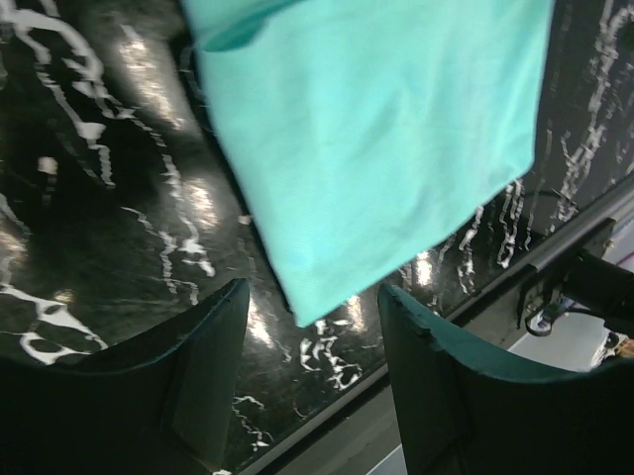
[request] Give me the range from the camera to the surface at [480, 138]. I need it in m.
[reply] 0.274 m
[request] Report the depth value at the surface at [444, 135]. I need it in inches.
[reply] 9.7 in
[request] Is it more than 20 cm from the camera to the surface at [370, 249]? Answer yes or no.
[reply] yes
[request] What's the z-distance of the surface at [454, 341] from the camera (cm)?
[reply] 8.7 cm
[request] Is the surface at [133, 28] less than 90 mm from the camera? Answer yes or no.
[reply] no
